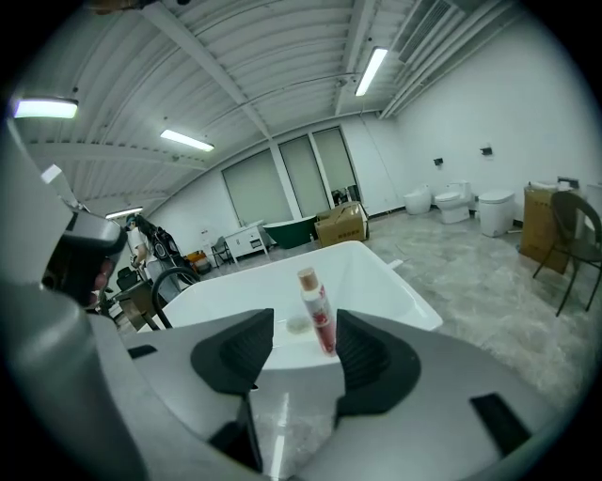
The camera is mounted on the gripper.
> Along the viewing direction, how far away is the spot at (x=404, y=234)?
approximately 2.02 m
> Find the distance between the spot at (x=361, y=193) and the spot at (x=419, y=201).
approximately 1.45 m
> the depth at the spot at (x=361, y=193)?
approximately 3.52 m
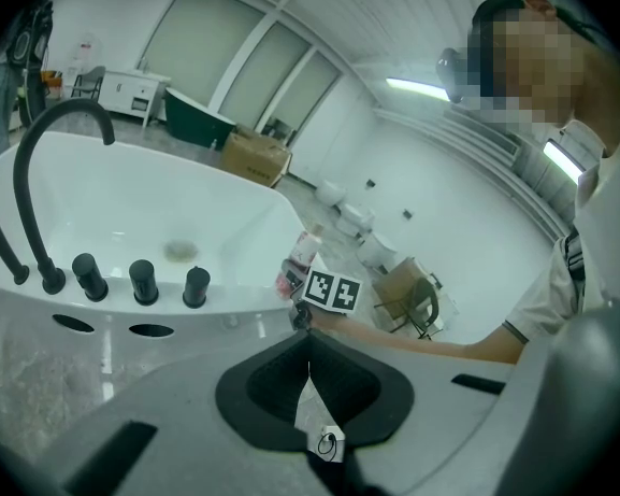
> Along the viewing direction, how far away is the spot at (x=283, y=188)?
approximately 2.86 m
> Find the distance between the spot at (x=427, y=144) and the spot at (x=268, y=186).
approximately 3.24 m
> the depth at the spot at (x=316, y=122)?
approximately 3.11 m
